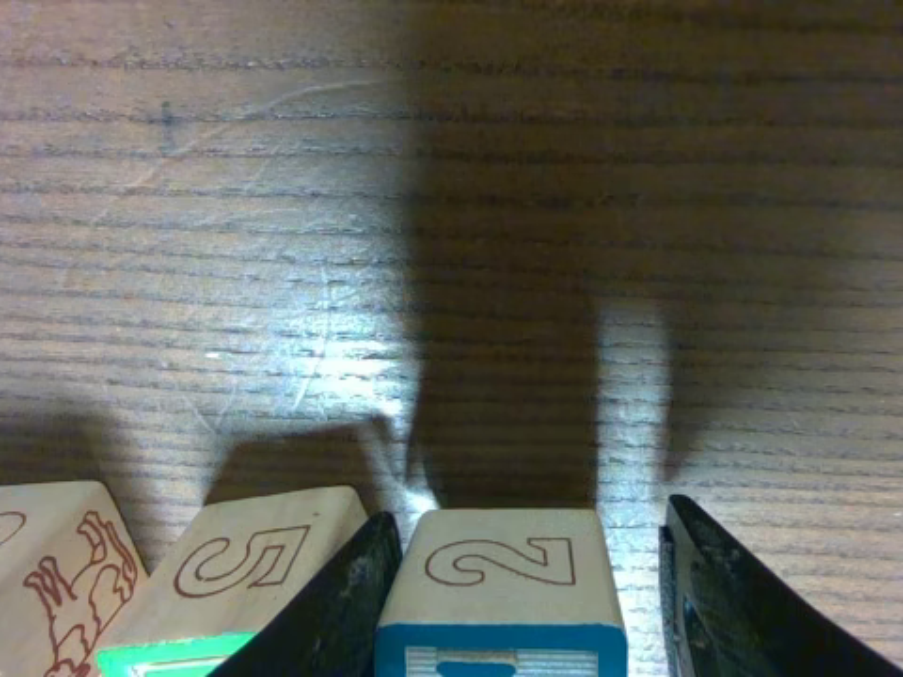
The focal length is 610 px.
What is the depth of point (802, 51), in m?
0.077
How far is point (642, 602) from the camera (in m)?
0.115
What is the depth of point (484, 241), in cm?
8.8
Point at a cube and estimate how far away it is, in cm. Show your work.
Location: (505, 600)
Edge pixels: (390, 593), (616, 593)
Size in the image = 616 - 390 = 226 px
Physical size: about 3.1 cm
Depth = focal length * physical size / size in the image = 610 * 3.1 / 226 = 8.4 cm
